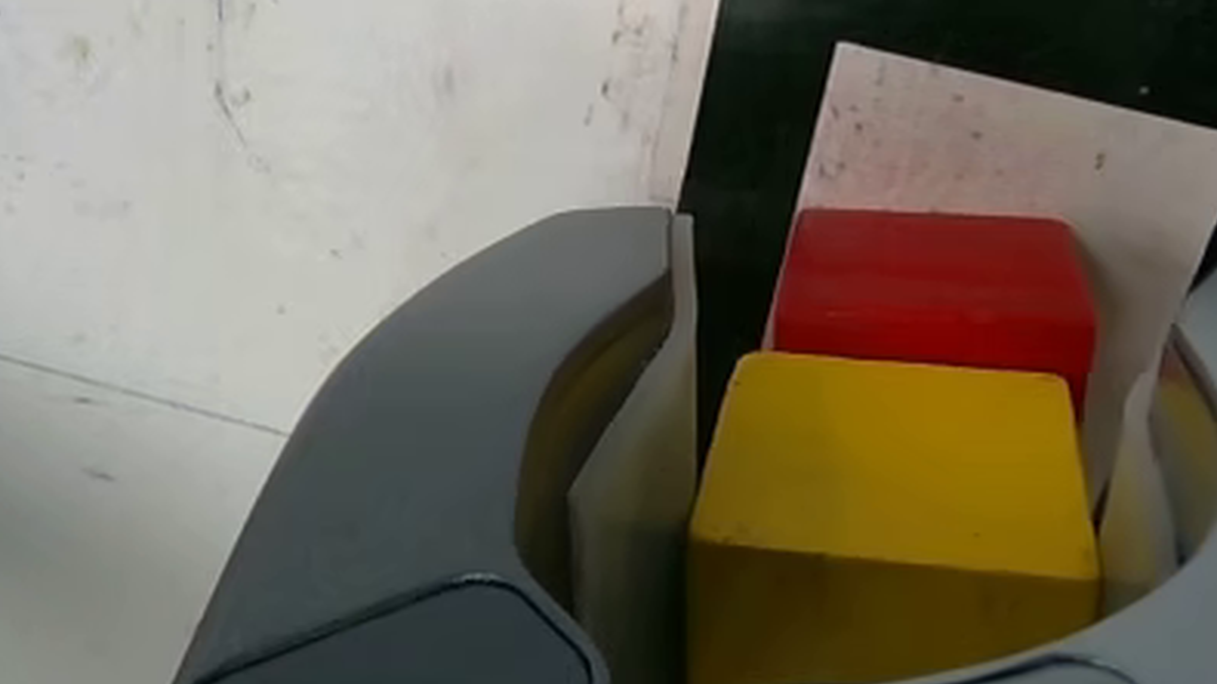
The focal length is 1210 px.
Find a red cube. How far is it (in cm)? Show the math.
Location: (891, 288)
Edges: (787, 258), (1095, 322)
Apparent size = sqrt((1095 - 787)^2 + (322 - 258)^2) = 315 px
Actual size ≈ 4.1 cm
Distance = focal length * actual size / apparent size = 1210 * 4.1 / 315 = 15.7 cm
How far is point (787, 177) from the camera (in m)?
0.19
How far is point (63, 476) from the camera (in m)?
0.24
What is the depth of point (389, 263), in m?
0.20
